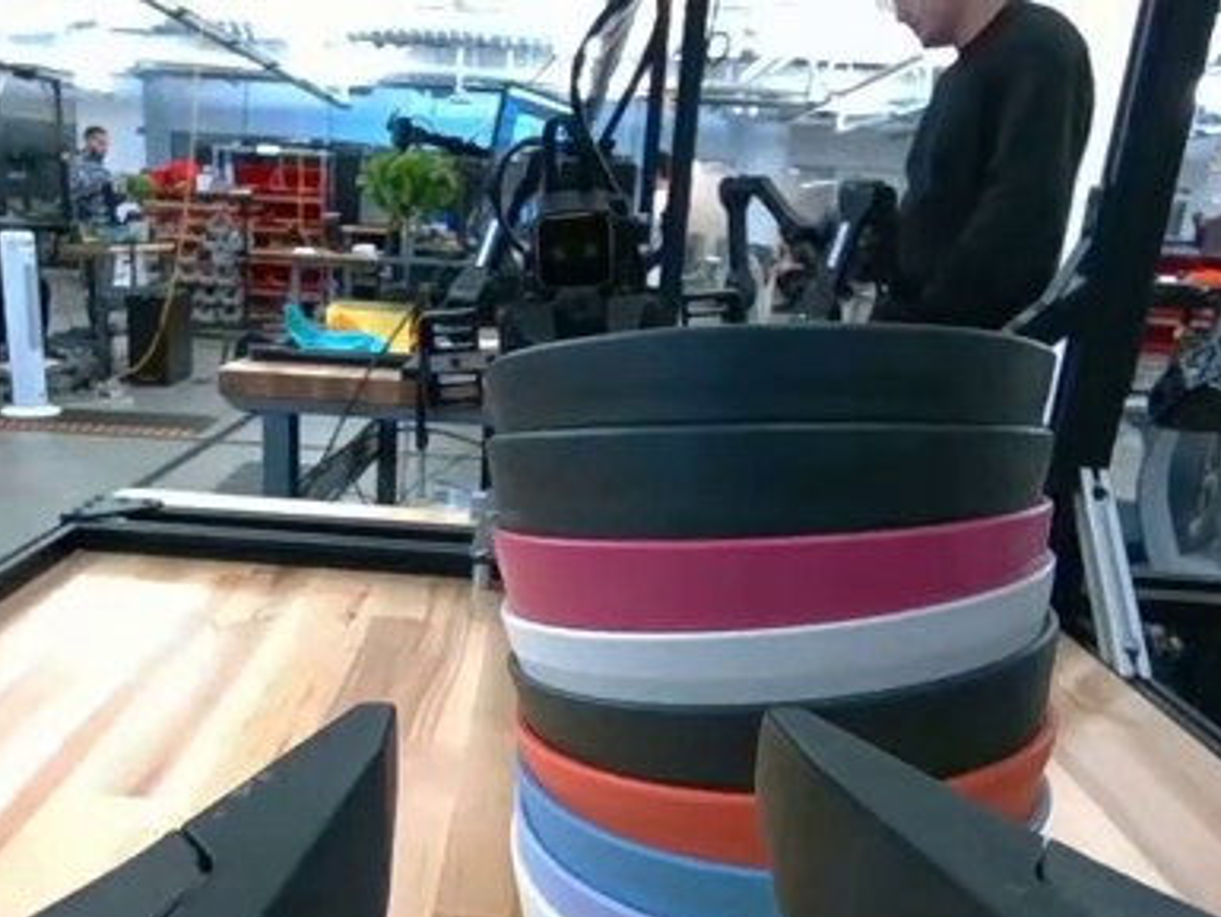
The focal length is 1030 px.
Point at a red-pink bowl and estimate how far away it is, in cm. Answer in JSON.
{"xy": [794, 582], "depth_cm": 21.6}
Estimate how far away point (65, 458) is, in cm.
466.2
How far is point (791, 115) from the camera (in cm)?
483.3
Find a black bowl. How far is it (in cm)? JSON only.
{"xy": [724, 376], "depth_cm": 21.6}
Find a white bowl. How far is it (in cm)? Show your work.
Position in the image: (794, 664)
Edges: (525, 664), (1040, 619)
Size in the image = √((1040 − 525)² + (664 − 619)²) = 517 px
Actual size ≈ 11.8 cm
Depth = focal length × actual size / size in the image = 1030 × 11.8 / 517 = 23.5 cm
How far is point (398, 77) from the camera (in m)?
5.319
